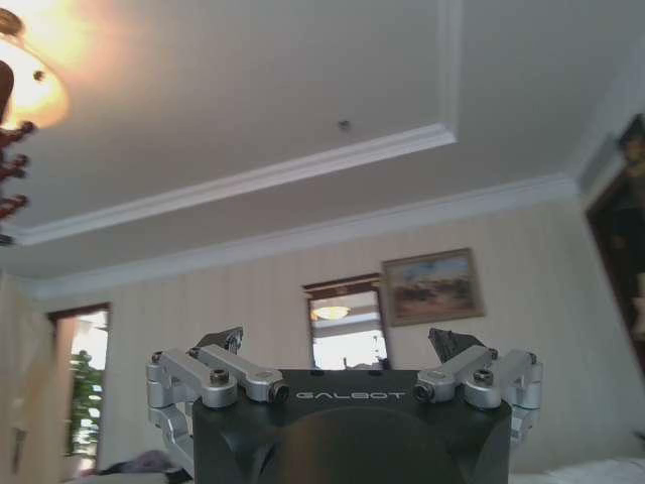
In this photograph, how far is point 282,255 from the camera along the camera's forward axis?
406.5 centimetres

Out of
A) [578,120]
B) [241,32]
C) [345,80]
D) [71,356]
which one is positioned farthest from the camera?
[71,356]

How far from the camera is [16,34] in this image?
5.917ft

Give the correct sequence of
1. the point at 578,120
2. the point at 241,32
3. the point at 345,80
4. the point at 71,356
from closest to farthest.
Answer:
the point at 241,32
the point at 345,80
the point at 578,120
the point at 71,356

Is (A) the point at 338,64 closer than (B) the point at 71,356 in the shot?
Yes

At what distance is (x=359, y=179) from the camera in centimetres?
323.1

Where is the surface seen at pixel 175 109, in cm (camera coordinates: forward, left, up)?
(240.2, 87.1, 82.6)

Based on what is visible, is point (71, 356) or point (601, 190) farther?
point (71, 356)

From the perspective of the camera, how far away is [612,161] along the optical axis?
2.73 metres

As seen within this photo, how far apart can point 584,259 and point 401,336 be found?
163.6 centimetres

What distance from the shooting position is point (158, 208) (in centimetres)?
339.0

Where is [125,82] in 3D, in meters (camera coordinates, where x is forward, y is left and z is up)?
(2.162, 1.066, 0.897)

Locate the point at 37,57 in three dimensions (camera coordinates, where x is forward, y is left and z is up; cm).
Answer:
(152.0, 109.1, 72.5)

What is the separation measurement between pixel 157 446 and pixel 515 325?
3453 millimetres

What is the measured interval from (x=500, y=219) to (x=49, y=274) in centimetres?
496.3

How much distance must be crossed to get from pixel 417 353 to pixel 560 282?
4.320 ft

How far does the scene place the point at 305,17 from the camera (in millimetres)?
1900

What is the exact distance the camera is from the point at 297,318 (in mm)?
3811

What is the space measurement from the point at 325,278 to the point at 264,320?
728 mm

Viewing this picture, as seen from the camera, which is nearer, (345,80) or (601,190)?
(345,80)

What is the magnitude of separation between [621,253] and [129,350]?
4702 millimetres

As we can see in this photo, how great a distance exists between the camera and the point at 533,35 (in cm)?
202.7

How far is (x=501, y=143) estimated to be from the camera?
294.9 cm
